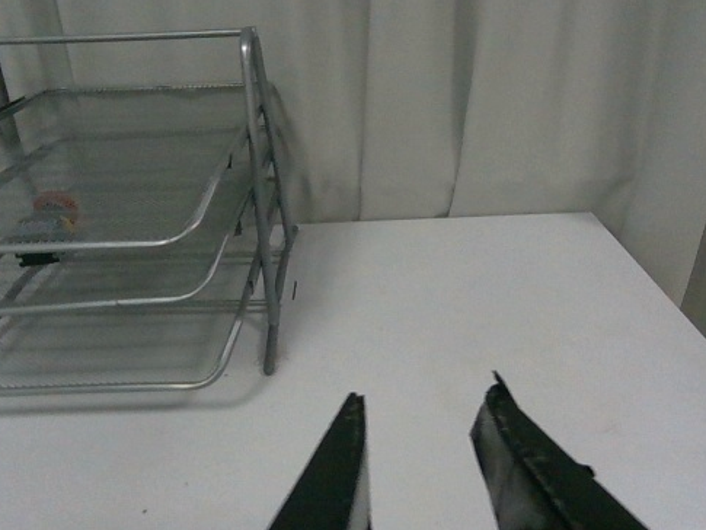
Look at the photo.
am i right that pixel column 373, row 99 is further from camera than pixel column 639, row 318
Return JSON.
Answer: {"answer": true}
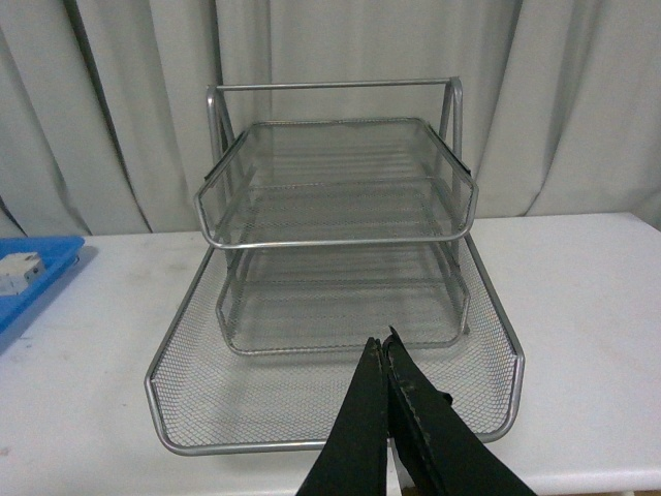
am i right that pixel column 583, row 370 is further from camera than pixel column 498, row 340
Return JSON.
Answer: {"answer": true}
